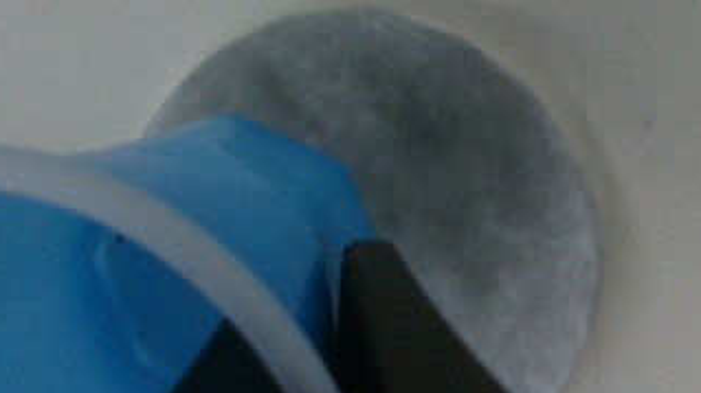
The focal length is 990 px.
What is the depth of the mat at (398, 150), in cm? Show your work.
Real size ≈ 7.7 cm
Edge pixels: (241, 37), (597, 295)
Size in the image = √((597 − 241)² + (295 − 37)²) = 440 px
Distance from the camera = focal length × real size / size in the image = 990 × 7.7 / 440 = 17.3 cm
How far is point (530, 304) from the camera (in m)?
0.171
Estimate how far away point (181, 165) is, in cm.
17.1
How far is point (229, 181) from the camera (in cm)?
16.7
